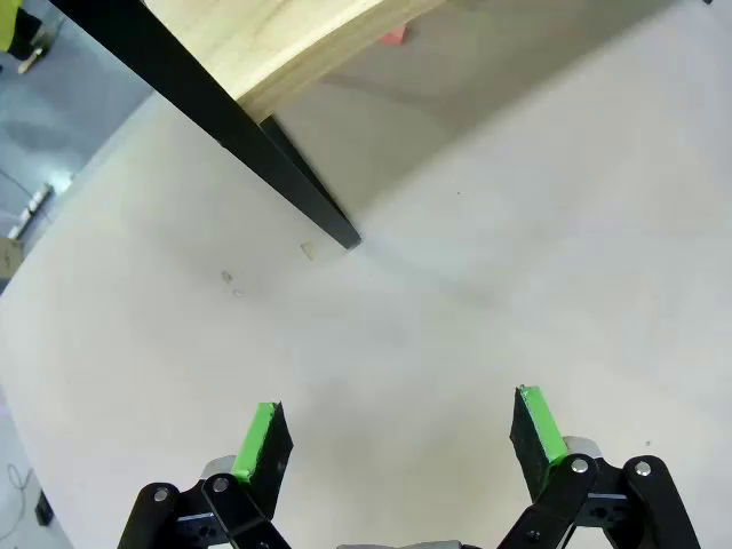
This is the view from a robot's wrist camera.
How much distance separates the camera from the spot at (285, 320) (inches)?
Approx. 10.1 inches.

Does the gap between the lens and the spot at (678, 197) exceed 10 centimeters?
Yes.

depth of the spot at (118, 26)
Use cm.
Approx. 6.0 centimeters.

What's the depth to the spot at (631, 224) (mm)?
Approx. 223 millimeters.

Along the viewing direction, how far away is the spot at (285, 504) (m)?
Approx. 0.242 meters.

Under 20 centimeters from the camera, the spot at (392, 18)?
Yes.

